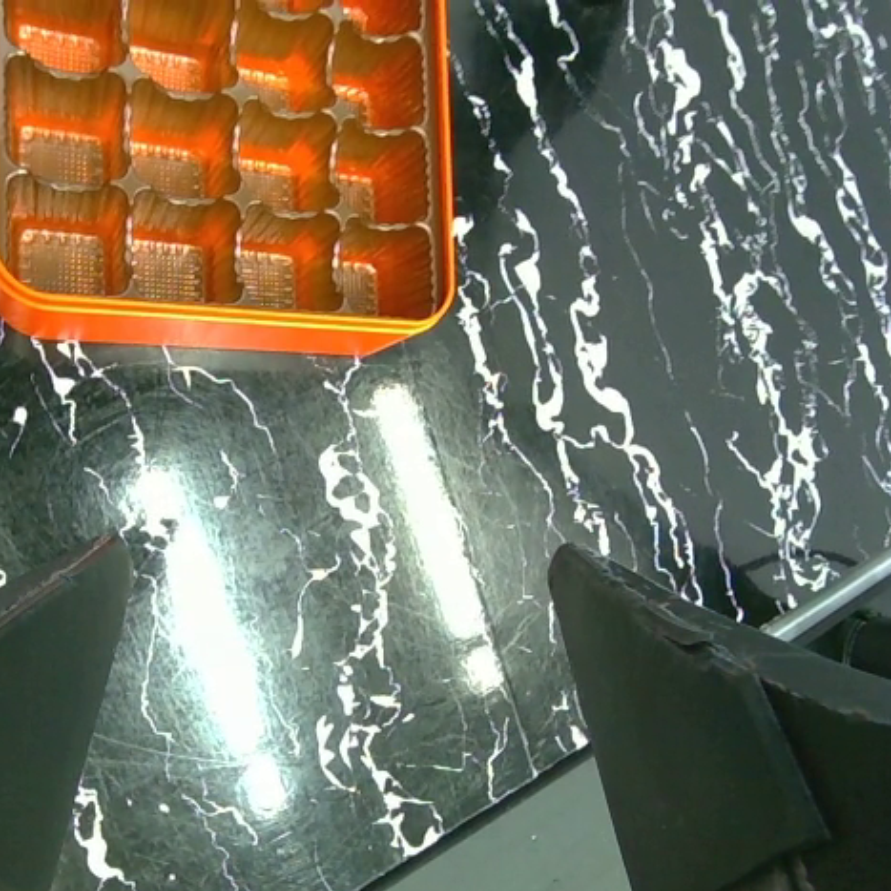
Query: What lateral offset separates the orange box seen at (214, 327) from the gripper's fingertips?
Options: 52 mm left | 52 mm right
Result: 52 mm left
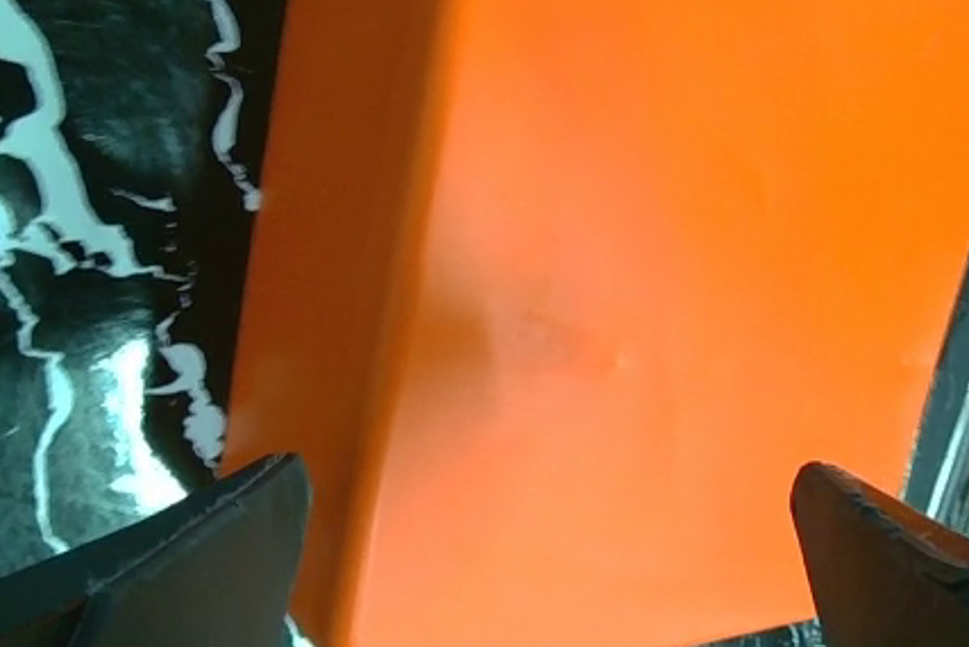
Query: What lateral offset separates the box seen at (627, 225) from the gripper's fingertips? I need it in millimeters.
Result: 14 mm right.
